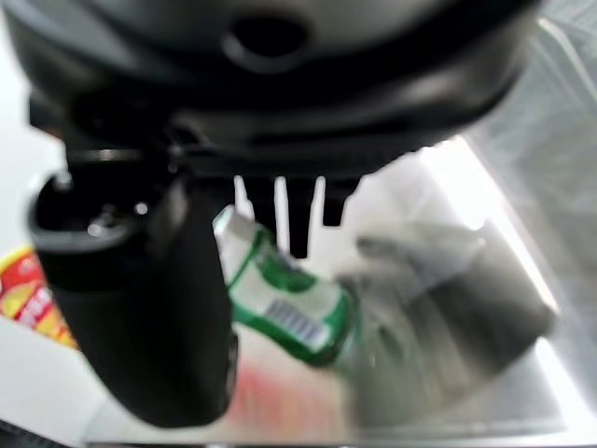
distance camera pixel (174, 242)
Its depth is about 6.4cm.

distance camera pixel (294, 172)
Its depth is about 7.3cm.

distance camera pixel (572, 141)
Its depth is about 12.5cm.

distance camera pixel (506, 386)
Its depth is about 9.8cm.

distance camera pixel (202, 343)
Its depth is about 7.7cm.

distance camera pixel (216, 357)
Its depth is about 8.4cm.

